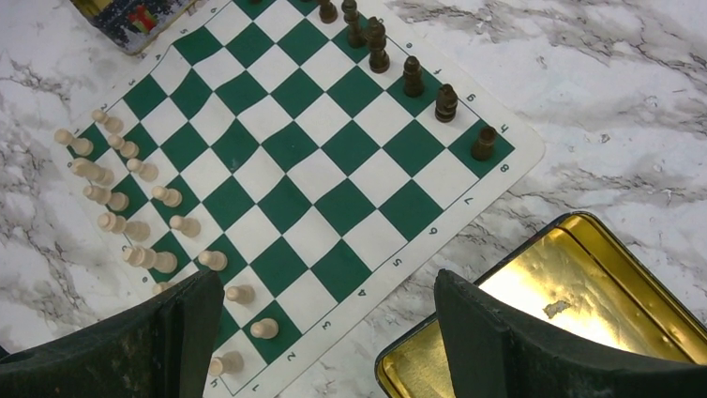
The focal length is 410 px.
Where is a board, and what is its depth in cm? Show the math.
Pixel: (331, 183)
Edge pixels: (136, 290), (417, 38)
Span in pixels = √((417 - 136)² + (290 - 38)²) = 377 px
Actual span ≈ 33.0 cm
Depth = focal length · actual span / span in pixels = 410 · 33.0 / 377 = 35.9 cm
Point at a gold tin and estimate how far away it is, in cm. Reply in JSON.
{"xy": [571, 279], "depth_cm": 28.8}
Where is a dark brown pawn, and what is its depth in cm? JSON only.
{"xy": [447, 96], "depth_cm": 29.9}
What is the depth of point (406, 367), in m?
0.297
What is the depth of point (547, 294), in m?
0.289
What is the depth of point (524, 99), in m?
0.325
